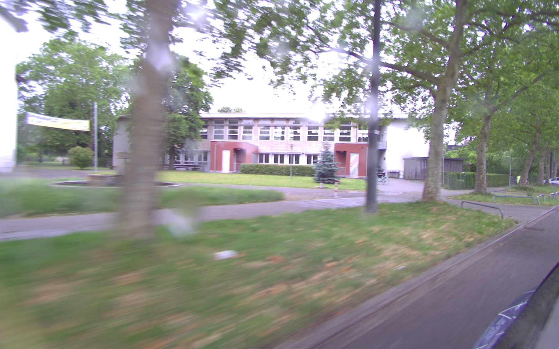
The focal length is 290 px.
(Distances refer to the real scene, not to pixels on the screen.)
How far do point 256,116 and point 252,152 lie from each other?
5.68 metres

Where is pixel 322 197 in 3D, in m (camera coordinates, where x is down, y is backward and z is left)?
(1.23, -14.16, -2.29)

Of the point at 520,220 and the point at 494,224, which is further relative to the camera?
the point at 520,220

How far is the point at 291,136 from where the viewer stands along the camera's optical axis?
52318 mm

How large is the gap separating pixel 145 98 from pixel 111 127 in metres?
44.7

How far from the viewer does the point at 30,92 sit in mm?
48222

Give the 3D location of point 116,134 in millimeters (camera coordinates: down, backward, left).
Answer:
(-5796, -47854, 26455)

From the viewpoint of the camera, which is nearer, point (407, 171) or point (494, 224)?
point (494, 224)

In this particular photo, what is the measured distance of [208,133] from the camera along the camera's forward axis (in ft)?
147

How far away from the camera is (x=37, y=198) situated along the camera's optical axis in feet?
26.3

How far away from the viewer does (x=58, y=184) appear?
32.9 ft

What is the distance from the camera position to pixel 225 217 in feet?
25.2

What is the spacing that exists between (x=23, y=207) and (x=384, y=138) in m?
41.4

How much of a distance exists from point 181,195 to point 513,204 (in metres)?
15.8

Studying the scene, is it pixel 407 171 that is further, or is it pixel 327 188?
pixel 407 171

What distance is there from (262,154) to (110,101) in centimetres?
2350

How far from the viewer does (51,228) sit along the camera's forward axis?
572 cm

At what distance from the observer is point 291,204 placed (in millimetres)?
10933

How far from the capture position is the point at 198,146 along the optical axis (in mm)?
41605

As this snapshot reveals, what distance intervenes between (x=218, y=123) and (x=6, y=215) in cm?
3873

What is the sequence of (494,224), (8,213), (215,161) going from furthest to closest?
(215,161) > (494,224) > (8,213)

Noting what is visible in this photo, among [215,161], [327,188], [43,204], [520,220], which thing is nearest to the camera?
[43,204]

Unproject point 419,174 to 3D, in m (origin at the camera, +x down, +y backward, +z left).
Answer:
(0.36, -32.07, -15.92)
